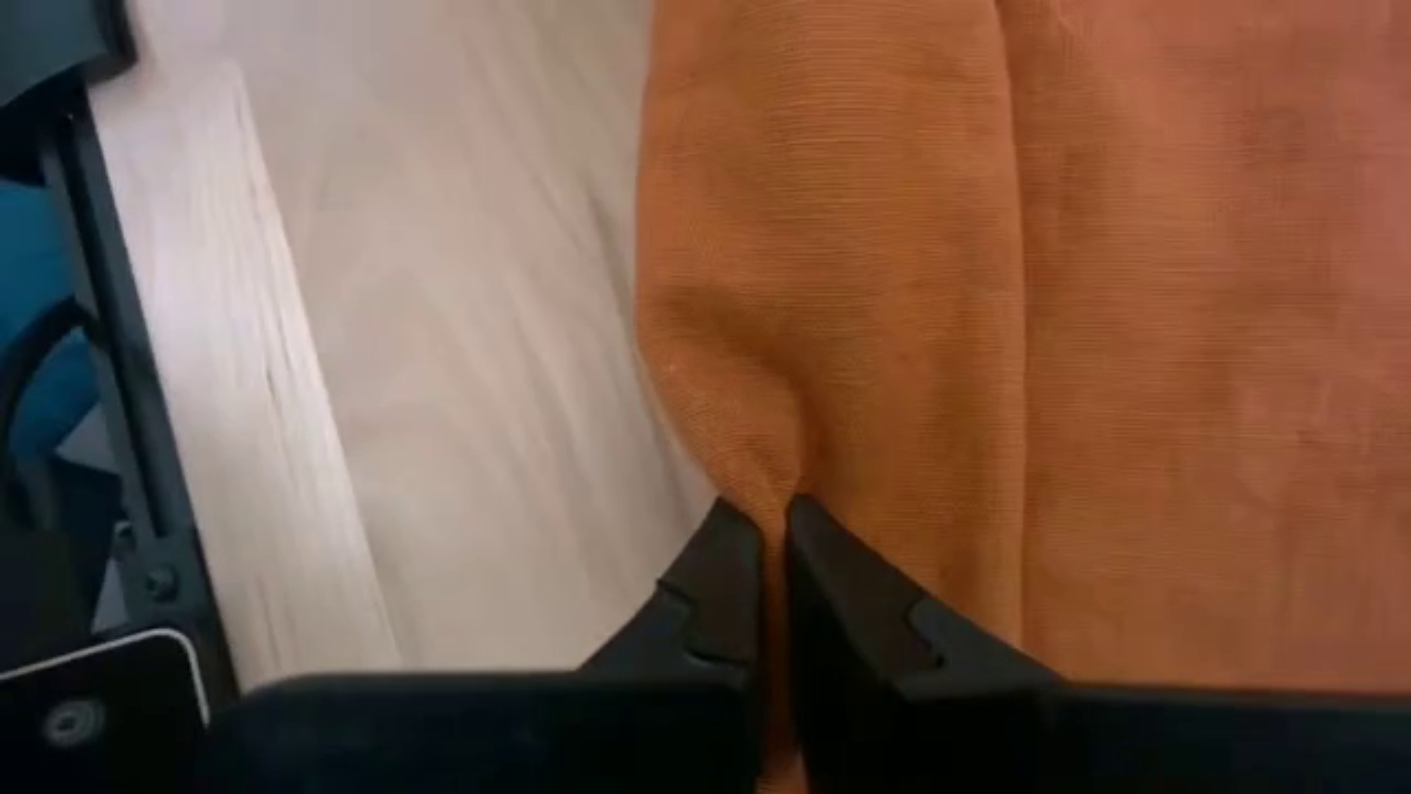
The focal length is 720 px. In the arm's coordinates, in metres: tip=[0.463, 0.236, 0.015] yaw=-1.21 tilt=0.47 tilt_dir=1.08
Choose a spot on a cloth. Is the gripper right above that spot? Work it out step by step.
Cloth: at (1026, 230)
Spot straight below the gripper: (799, 507)
Error right in the image ≈ 0.037 m
Error up in the image ≈ 0.046 m
Image right, in the arm's axes = (cos(yaw), sin(yaw)) = (cos(-1.21), sin(-1.21)) = (0.353, -0.936)
Image up, in the arm's axes = (-sin(yaw), cos(yaw)) = (0.936, 0.353)
Move = error right × image right + error up × image up = 0.037 × (0.353, -0.936) + 0.046 × (0.936, 0.353) = (0.056, -0.018) m
New position = tip + move = (0.463, 0.236) + (0.056, -0.018) = (0.519, 0.218) m
Distance to move = √(0.056² + (-0.018)²) = 0.059 m
Lined up (within 0.02 m)? 0.059 ≥ 0.02, so no
